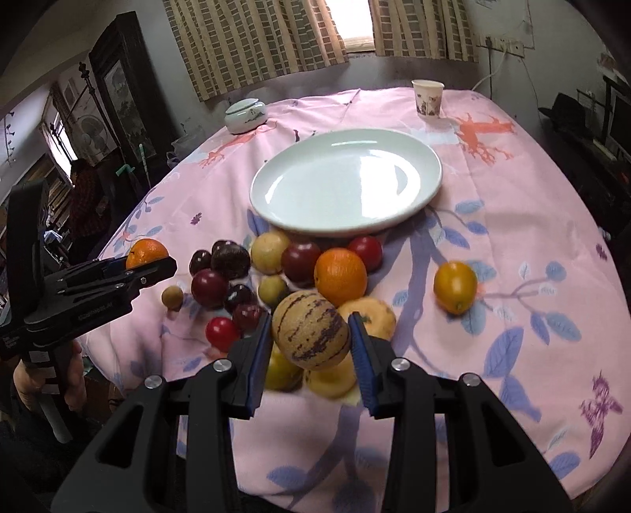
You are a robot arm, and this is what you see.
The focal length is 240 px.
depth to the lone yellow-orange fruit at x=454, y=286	15.6 cm
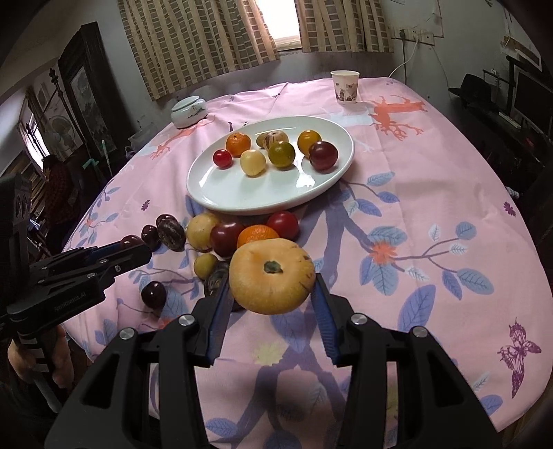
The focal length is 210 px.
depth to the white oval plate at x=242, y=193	28.5 cm
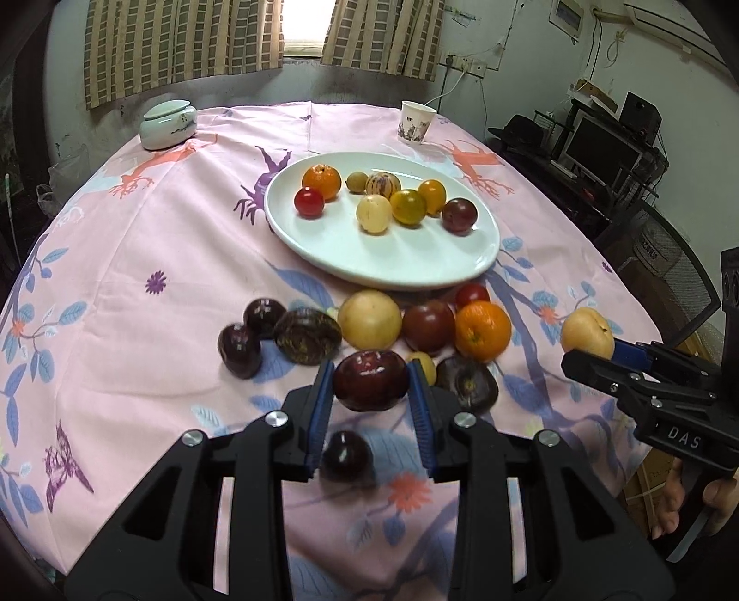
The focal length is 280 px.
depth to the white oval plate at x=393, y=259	26.5 cm
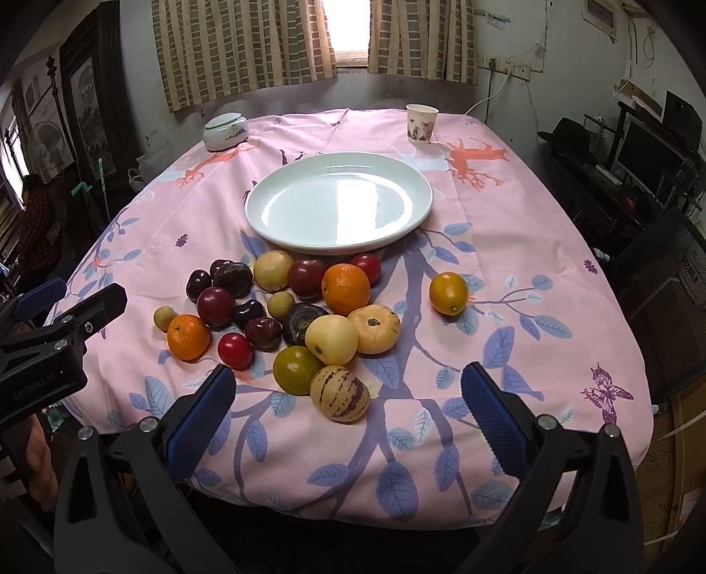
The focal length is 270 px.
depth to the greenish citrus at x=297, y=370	18.8 cm
